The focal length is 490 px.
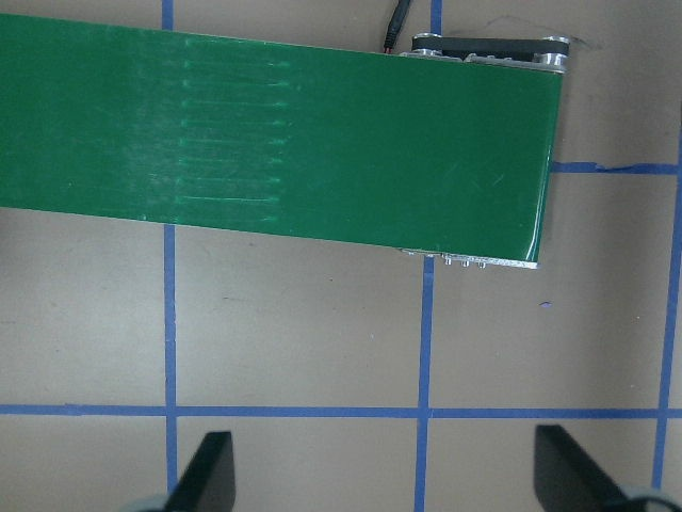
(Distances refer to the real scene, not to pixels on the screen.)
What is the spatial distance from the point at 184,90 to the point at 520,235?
291 millimetres

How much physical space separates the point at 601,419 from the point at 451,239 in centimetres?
26.4

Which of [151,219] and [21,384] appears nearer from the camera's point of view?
[151,219]

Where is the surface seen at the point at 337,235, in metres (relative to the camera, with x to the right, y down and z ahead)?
(-0.008, -0.014, 0.394)

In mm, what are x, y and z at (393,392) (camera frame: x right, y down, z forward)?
(46, 137, 484)

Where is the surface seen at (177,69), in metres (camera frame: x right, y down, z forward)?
(-0.132, -0.142, 0.383)

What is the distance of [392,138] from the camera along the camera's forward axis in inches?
15.40

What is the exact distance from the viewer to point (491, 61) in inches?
15.40

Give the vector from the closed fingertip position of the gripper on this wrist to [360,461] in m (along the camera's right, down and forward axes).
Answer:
(0.002, 0.148, 0.331)

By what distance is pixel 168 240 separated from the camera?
0.466 m

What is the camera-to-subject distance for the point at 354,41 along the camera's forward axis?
45.0cm

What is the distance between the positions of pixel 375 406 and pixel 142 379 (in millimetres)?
229

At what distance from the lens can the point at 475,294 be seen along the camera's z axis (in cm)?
47.7

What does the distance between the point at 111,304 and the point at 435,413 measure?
33.1cm

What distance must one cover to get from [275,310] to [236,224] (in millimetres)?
116

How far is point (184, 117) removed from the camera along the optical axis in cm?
38.7

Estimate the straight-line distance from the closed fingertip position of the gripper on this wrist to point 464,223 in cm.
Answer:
26.5

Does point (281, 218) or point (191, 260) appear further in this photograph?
point (191, 260)

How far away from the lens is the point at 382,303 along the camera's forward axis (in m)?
0.476

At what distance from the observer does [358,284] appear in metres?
0.473

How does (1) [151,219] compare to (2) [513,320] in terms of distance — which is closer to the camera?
(1) [151,219]

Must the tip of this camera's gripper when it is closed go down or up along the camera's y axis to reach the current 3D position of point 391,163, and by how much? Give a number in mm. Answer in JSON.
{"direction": "up", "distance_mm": 131}

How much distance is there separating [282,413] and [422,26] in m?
0.390

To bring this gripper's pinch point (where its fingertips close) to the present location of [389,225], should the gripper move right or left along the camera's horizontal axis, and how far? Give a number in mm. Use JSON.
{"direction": "right", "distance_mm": 23}

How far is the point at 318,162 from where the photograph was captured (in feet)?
1.283
